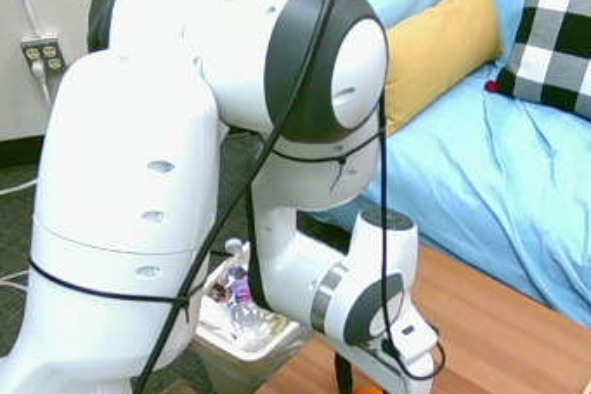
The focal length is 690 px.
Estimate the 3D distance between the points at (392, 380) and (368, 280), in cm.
20.6
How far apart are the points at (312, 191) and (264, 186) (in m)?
0.08
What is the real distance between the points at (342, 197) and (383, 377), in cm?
38.4
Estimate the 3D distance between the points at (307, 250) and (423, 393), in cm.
26.2
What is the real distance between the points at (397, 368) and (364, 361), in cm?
6.4
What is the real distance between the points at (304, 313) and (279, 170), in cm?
21.3
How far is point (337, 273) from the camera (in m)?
0.80
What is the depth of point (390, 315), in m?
0.82
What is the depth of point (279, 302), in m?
0.82
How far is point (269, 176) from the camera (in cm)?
68.0
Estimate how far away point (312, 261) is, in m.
0.81
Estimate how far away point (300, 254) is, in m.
0.82
